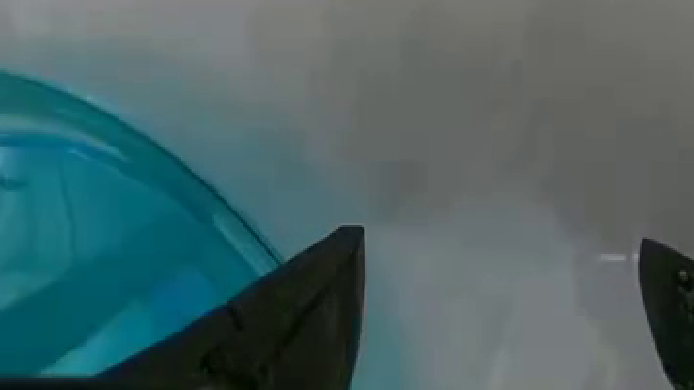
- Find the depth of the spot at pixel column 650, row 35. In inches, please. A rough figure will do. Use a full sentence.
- Relative to the camera, the spot at pixel column 650, row 35 sits at a depth of 4 in.
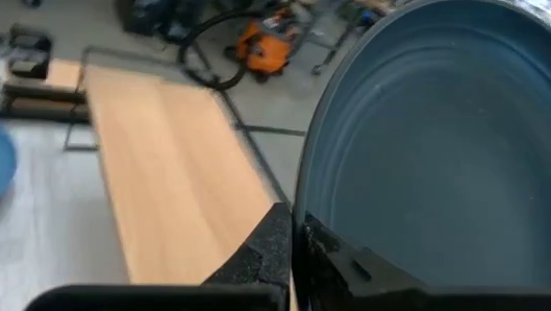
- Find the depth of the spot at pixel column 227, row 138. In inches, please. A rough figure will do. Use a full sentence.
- Relative to the camera, the spot at pixel column 227, row 138 sits at a depth of 18 in.
